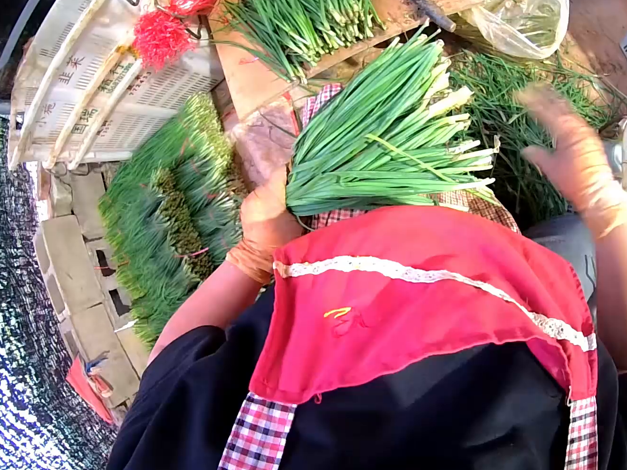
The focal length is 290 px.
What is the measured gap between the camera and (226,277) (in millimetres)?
317

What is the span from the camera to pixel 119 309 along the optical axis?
1168 millimetres

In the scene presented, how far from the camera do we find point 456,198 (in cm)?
50.4

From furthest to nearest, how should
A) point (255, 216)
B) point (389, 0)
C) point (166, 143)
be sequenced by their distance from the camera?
point (166, 143), point (389, 0), point (255, 216)

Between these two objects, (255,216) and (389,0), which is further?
(389,0)

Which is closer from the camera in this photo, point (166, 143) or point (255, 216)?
point (255, 216)

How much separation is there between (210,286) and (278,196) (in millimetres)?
130

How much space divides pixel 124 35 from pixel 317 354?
0.724 metres

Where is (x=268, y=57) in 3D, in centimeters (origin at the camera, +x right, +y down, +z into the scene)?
(-9.5, -35.6, 50.8)

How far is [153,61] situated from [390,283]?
67.0cm

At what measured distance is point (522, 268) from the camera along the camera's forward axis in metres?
0.162

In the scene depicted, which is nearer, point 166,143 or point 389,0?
point 389,0

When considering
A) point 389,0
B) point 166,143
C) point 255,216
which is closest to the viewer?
point 255,216

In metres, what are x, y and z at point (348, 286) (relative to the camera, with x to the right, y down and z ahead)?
(0.021, 0.031, 0.172)

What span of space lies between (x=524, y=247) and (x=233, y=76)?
61.7 cm

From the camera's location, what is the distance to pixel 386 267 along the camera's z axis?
0.176m

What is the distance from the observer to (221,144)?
2.727ft

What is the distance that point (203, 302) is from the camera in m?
0.305

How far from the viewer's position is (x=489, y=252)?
0.579 ft

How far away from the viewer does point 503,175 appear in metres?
0.548

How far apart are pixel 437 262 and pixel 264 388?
0.129m

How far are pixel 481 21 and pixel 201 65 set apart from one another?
2.392 feet

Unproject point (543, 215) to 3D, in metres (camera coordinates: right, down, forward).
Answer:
(0.533, -0.043, 0.526)
